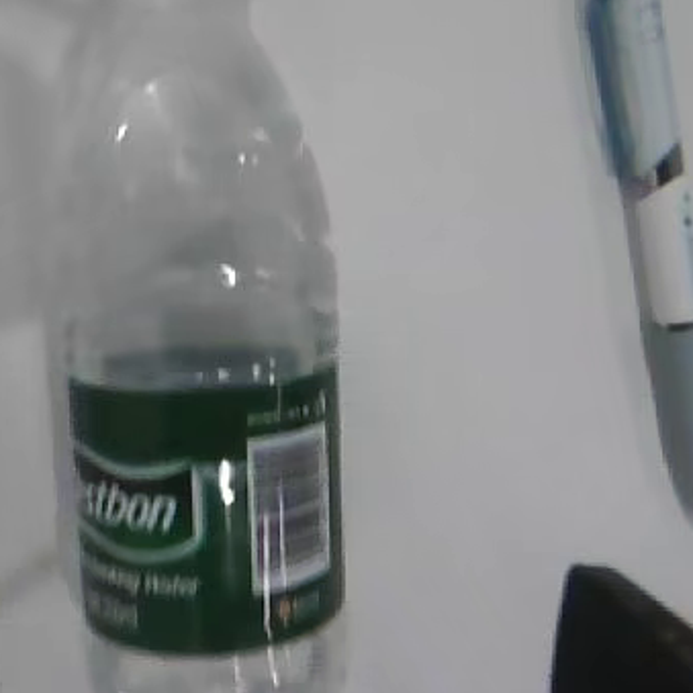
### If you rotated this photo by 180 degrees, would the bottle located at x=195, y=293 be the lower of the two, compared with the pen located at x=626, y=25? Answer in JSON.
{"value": "no"}

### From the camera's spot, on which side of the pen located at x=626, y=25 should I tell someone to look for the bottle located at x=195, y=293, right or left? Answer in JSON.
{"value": "left"}

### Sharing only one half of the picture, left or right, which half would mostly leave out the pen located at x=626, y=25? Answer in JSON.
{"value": "left"}

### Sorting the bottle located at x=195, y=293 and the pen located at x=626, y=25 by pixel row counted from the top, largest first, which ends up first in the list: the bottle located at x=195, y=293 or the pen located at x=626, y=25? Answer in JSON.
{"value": "the bottle"}

